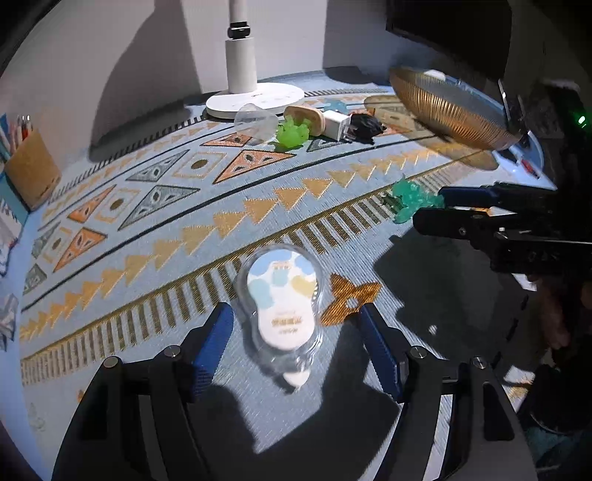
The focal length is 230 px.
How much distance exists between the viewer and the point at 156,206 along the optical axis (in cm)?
17.6

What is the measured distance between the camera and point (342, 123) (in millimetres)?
219

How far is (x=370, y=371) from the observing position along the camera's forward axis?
10.4 cm

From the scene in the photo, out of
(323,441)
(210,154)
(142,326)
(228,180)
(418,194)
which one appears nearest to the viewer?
(323,441)

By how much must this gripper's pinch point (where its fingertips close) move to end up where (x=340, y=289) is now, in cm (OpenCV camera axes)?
(2.9, -1.0, 0.3)

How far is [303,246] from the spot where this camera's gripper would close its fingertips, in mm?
41

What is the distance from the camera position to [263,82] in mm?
366

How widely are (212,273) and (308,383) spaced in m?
0.087

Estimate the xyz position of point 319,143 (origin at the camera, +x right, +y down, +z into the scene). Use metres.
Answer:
(0.029, -0.115, 0.232)

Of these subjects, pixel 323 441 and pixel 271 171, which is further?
pixel 271 171

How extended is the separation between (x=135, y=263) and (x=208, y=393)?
108mm

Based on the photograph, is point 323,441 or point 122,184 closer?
point 323,441

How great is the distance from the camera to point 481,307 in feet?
0.394

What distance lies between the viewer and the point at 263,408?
93 mm

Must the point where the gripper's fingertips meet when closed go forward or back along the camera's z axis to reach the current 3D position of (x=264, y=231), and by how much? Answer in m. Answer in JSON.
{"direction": "forward", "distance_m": 0.028}

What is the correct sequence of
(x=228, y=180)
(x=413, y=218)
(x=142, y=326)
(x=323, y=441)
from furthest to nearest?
(x=228, y=180) > (x=413, y=218) > (x=142, y=326) > (x=323, y=441)

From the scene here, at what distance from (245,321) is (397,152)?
239 mm

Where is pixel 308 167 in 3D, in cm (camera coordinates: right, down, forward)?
(1.4, -7.4, 20.3)

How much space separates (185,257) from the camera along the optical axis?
5.71 inches

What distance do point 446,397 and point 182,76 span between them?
1.725 feet

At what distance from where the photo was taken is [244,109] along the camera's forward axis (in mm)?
211

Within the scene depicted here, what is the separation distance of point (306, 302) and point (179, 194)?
151 millimetres

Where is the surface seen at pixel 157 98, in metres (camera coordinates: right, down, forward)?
(-0.247, -0.268, 0.290)

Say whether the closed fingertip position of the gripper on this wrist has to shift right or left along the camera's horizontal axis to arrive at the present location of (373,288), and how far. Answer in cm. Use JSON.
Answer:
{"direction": "right", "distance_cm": 5.0}

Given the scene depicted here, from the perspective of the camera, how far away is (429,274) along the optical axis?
0.138m

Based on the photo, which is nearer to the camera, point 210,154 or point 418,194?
point 418,194

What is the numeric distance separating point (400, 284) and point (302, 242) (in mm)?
71
